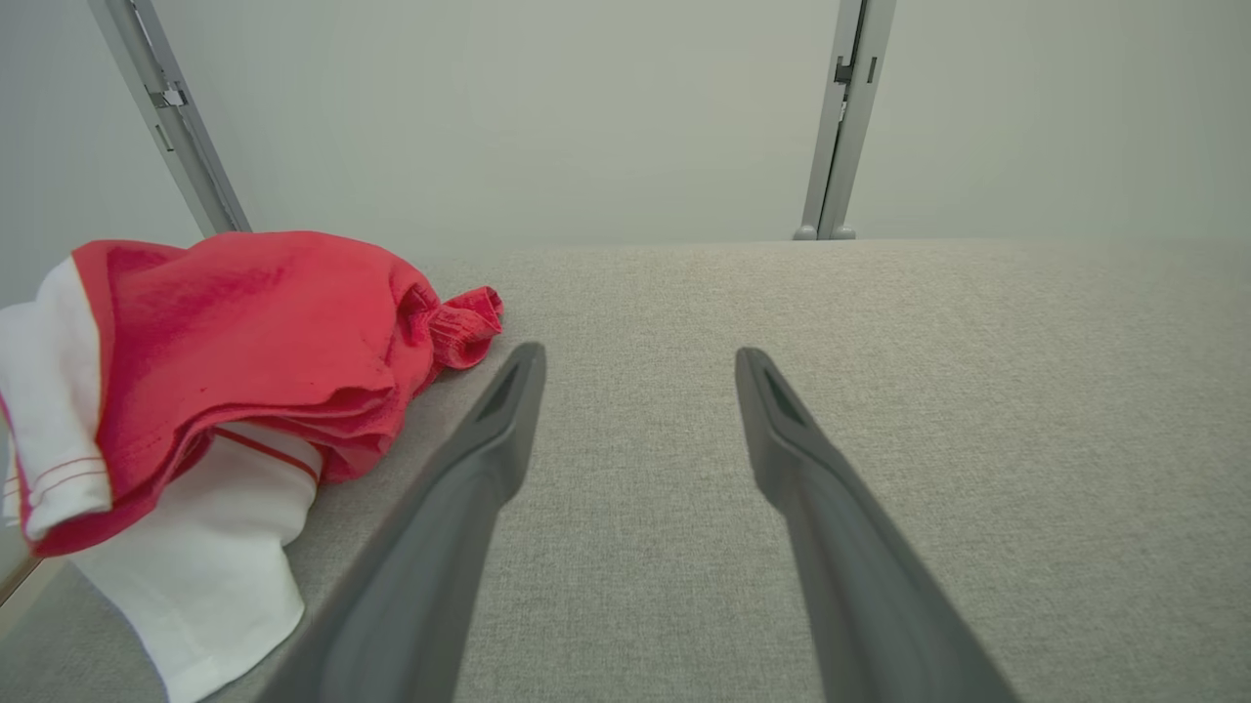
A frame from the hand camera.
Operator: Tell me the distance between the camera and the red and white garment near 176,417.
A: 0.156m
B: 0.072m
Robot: A
